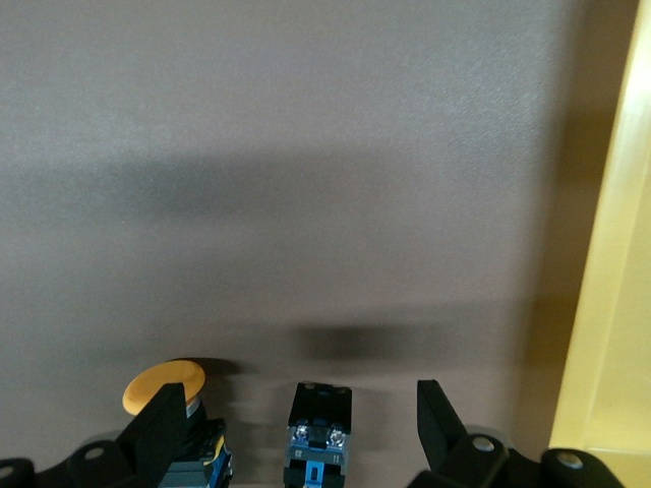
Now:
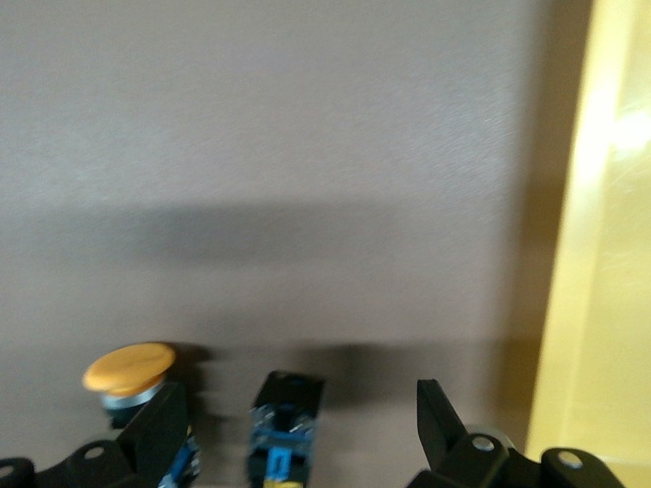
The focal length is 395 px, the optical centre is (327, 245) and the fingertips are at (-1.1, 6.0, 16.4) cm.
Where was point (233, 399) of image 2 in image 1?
[264, 407]
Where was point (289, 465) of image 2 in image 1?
[324, 474]
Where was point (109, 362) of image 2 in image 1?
[143, 382]
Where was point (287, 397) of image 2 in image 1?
[318, 412]
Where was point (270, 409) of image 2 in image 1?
[303, 424]
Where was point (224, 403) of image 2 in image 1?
[255, 411]
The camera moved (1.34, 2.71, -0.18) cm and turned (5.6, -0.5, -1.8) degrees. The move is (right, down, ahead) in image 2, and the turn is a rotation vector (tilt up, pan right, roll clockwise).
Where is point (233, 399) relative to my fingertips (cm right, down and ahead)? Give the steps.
Match in image 1: (264, 407)
Lens distortion: small
With the camera's turn undone = (264, 407) rotated by (-5.6, 0.5, 1.8) degrees = (259, 452)
Disparity in y = 452 - 399 = 53 px
Pixels from centre = 452 - 245 = 207 px
Depth = (focal length * move down - pixels from centre * move ahead) / disparity = (395 * 2.71 - 207 * (-0.18)) / 53 = (1070.45 - (-37.26)) / 53 = 1107.71 / 53 = 20.9 cm
Right of the camera = (x - centre x) * depth / focal length = (233 - 327) * 20.9 / 395 = -5.0 cm
Down from the camera = (y - centre y) * depth / focal length = (399 - 245) * 20.9 / 395 = 8.1 cm
From the fingertips = (right, down, depth) - fingertips = (-5.0, 8.1, 20.9) - (-1.1, 6.0, 16.4) = (-3.9, 2.1, 4.5) cm
Between the fingers? no
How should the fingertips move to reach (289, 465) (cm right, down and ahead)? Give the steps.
Match in image 1: (324, 474)
Lens distortion: small
With the camera's turn undone = (324, 474) rotated by (-5.6, 0.5, 1.8) degrees = (319, 529)
Disparity in y = 529 - 465 = 64 px
Pixels from centre = 529 - 245 = 284 px
Depth = (focal length * move down - pixels from centre * move ahead) / disparity = (395 * 2.71 - 284 * (-0.18)) / 64 = (1070.45 - (-51.12)) / 64 = 1121.57 / 64 = 17.5 cm
Right of the camera = (x - centre x) * depth / focal length = (289 - 327) * 17.5 / 395 = -1.7 cm
Down from the camera = (y - centre y) * depth / focal length = (465 - 245) * 17.5 / 395 = 9.7 cm
From the fingertips = (right, down, depth) - fingertips = (-1.7, 9.7, 17.5) - (-1.1, 6.0, 16.4) = (-0.6, 3.7, 1.1) cm
Between the fingers? no
